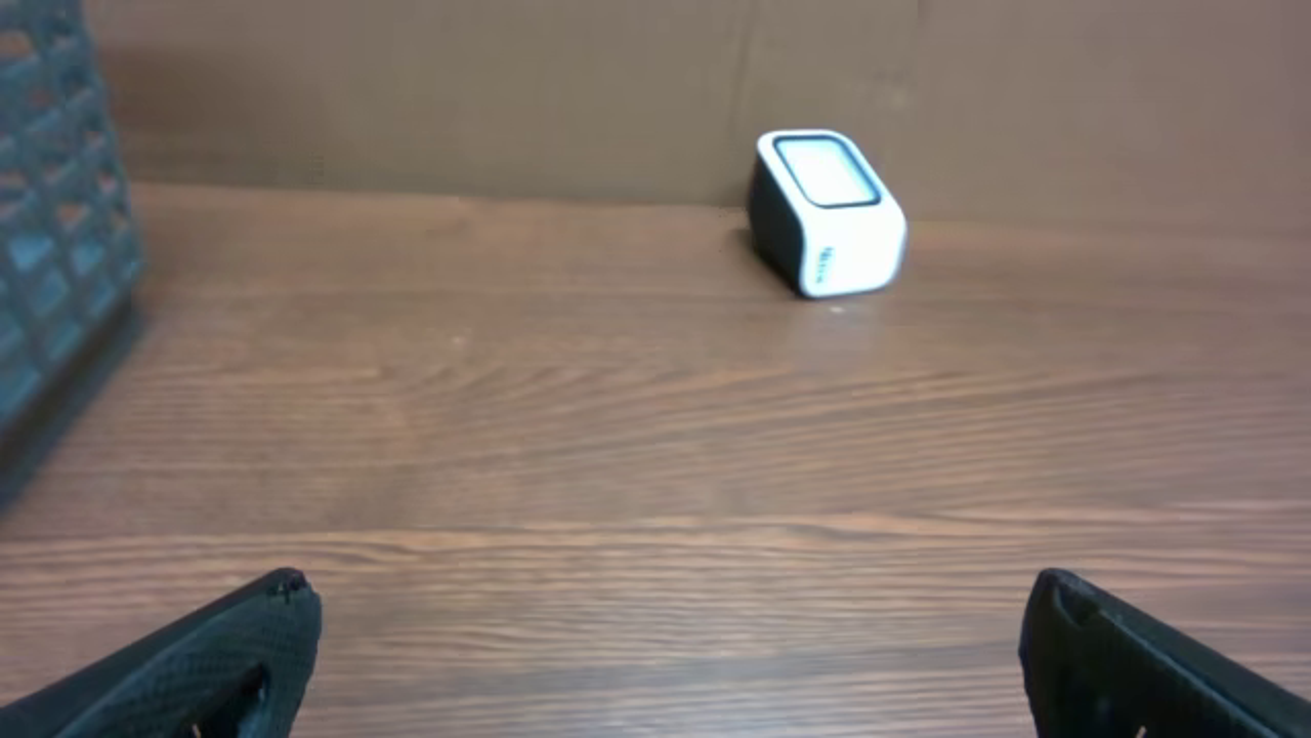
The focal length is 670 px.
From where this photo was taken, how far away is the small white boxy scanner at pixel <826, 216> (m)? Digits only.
0.479
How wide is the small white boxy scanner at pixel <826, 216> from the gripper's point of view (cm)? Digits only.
11.9
